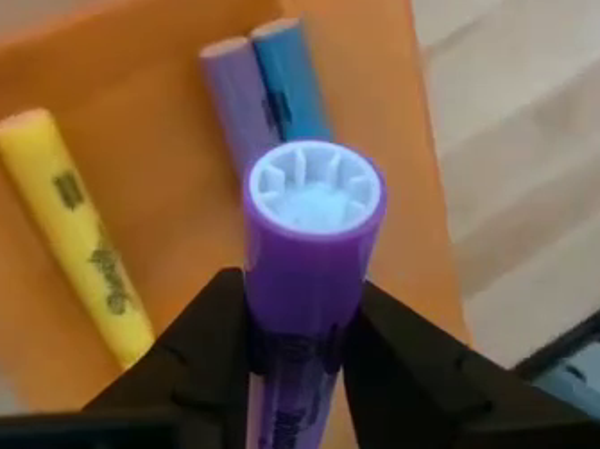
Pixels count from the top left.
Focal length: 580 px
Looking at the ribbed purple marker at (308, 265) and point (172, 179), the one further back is point (172, 179).
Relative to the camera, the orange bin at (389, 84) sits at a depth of 0.221 m.
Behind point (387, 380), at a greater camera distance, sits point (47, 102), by 0.097 m.
